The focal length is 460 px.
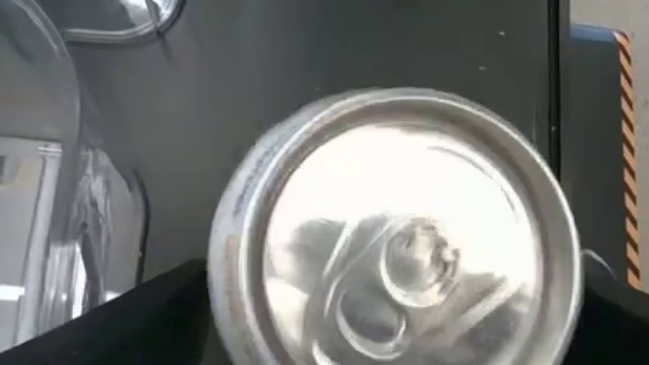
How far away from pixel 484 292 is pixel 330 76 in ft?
0.461

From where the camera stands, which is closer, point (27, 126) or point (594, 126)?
point (27, 126)

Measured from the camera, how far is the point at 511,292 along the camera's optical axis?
83mm

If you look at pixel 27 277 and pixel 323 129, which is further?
pixel 27 277

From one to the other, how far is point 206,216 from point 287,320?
0.117 m

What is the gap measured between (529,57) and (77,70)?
0.659ft

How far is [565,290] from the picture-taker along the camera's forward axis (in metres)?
0.081

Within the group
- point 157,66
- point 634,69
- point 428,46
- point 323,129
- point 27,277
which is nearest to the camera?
point 323,129

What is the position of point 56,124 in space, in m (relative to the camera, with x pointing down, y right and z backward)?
(-0.023, -0.105, -0.182)

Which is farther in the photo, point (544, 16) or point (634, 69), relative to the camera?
point (634, 69)

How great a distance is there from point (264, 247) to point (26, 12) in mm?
175

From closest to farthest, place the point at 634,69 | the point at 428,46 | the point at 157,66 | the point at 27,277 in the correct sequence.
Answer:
1. the point at 27,277
2. the point at 157,66
3. the point at 428,46
4. the point at 634,69

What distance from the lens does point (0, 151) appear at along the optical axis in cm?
17.7

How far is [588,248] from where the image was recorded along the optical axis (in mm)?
211

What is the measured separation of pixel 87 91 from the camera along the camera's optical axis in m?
0.186

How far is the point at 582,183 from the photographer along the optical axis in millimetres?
218

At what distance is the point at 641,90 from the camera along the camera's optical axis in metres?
1.228

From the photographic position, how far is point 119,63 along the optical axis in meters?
0.190

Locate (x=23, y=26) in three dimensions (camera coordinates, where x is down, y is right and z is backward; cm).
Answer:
(-6.2, -12.0, -18.6)

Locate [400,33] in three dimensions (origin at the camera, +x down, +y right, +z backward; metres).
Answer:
(-0.068, 0.034, -0.213)

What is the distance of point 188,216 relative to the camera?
184mm

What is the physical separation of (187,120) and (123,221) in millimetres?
48

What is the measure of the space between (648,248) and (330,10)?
1.276 m
